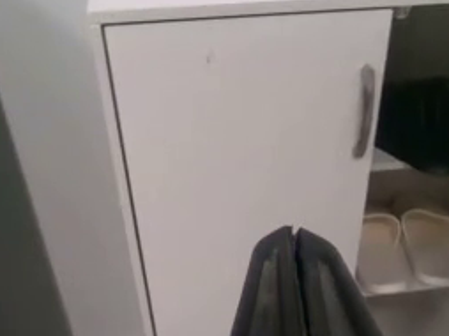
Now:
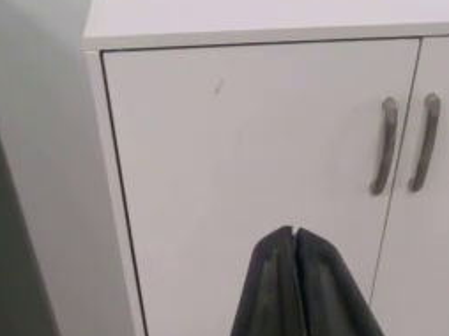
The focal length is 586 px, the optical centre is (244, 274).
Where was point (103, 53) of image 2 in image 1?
[104, 27]
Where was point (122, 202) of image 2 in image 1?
[124, 167]
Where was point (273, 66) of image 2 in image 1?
[258, 37]
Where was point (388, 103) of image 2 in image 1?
[365, 71]
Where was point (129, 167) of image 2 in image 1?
[130, 134]
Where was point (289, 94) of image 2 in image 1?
[274, 64]
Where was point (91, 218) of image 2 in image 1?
[93, 197]
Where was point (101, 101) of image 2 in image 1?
[103, 72]
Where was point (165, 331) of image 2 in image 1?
[166, 293]
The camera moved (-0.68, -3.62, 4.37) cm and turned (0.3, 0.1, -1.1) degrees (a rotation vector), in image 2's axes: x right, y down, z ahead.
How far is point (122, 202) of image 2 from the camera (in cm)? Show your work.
In image 1: (124, 167)
Lens distortion: small
Without the rotation = (124, 167) rotated by (-0.3, -0.1, 1.1) degrees = (125, 168)
Disparity in y = 168 - 202 = -34 px
Pixels from centre = 168 - 274 = -106 px
Depth = (focal length · move down - pixels from centre · move ahead) / disparity = (586 · (-3.62) - (-106) · 4.37) / (-34) = (-2121.32 - (-463.22)) / (-34) = -1658.1 / (-34) = 48.8 cm
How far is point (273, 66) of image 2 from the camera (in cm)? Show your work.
In image 1: (258, 37)
Lens distortion: small
Without the rotation = (258, 37) rotated by (-0.3, -0.1, 1.1) degrees = (261, 41)
Disparity in y = 41 - 66 = -25 px
Pixels from centre = 41 - 274 = -233 px
Depth = (focal length · move down - pixels from centre · move ahead) / disparity = (586 · (-3.62) - (-233) · 4.37) / (-25) = (-2121.32 - (-1018.21)) / (-25) = -1103.11 / (-25) = 44.1 cm
